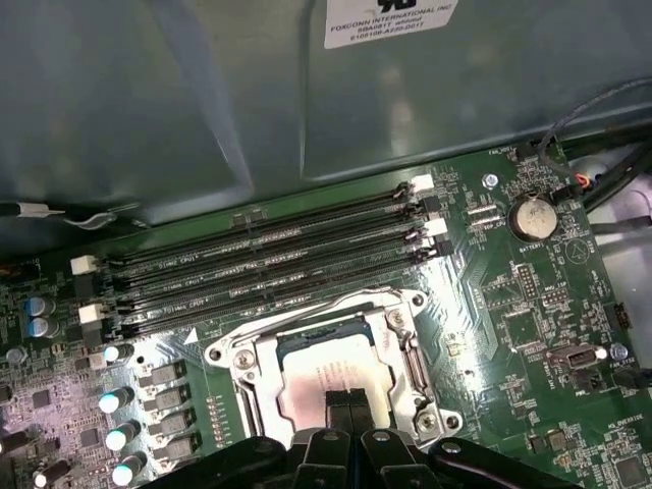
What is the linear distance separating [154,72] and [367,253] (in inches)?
4.79

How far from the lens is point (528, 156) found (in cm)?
20.2

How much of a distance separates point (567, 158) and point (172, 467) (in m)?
0.25

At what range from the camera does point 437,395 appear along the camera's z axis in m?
0.18

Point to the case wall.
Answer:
(205, 101)

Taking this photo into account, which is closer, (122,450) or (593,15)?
(593,15)

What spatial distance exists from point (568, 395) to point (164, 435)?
0.18m

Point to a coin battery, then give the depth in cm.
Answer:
(533,215), 19.1 cm

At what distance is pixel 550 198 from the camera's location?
20.0 cm

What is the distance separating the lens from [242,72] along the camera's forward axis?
0.308 feet

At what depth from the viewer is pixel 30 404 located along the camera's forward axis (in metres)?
0.17

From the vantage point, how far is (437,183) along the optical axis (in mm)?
197

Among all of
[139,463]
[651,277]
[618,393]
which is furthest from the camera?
[651,277]

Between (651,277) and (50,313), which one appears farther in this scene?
(651,277)

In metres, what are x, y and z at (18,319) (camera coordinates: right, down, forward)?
(-0.133, 0.031, 0.174)

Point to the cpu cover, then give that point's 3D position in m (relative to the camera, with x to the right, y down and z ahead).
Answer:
(267, 384), at (-0.024, 0.058, 0.172)

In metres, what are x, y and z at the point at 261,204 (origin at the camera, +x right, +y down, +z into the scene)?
(-0.029, -0.021, 0.188)

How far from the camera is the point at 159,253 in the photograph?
0.593 feet

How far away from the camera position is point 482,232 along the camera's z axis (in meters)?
0.20

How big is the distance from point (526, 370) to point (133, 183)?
0.18 meters
